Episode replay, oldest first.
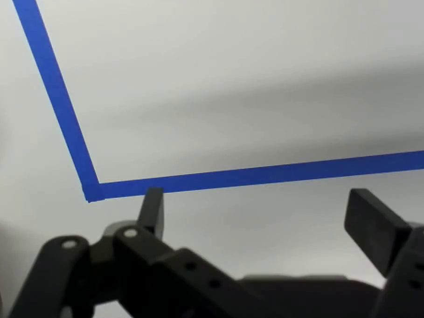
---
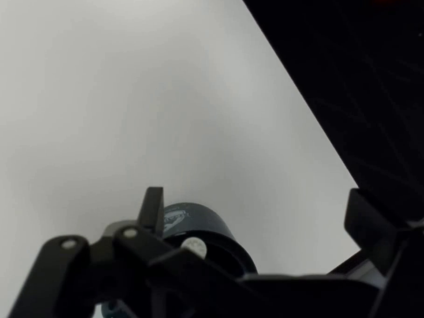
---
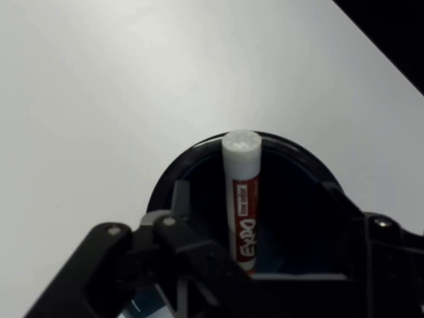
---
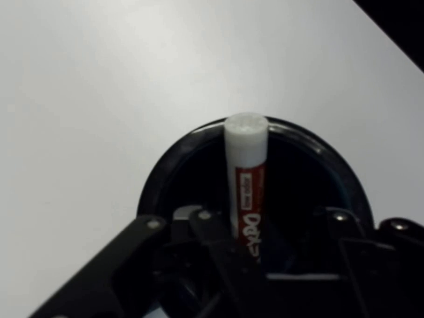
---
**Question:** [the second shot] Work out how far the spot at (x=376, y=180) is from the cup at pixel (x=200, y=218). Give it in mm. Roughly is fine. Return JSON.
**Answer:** {"estimate_mm": 1245}

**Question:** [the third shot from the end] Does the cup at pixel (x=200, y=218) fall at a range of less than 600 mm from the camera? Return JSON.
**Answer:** {"estimate": true}

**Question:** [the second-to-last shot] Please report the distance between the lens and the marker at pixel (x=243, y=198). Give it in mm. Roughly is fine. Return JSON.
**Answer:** {"estimate_mm": 173}

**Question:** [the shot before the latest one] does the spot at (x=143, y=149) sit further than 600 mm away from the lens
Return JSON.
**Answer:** {"estimate": false}

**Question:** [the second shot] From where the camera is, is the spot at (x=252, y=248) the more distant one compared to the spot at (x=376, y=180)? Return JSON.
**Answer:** {"estimate": false}

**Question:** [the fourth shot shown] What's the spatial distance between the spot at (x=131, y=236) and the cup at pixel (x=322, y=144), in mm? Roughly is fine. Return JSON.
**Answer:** {"estimate_mm": 96}

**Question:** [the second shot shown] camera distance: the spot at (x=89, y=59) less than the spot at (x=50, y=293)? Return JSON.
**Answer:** {"estimate": false}

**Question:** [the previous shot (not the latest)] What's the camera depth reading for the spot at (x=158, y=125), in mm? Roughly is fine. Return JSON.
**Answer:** {"estimate_mm": 268}

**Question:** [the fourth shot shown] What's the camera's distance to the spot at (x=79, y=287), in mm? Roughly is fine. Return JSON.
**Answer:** {"estimate_mm": 87}

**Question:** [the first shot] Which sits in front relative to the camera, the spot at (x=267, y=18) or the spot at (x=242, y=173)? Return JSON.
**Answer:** {"estimate": "spot at (x=267, y=18)"}

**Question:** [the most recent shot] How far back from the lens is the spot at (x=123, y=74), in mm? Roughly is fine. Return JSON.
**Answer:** {"estimate_mm": 260}

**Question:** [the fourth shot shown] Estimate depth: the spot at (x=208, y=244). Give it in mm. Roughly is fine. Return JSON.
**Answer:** {"estimate_mm": 101}

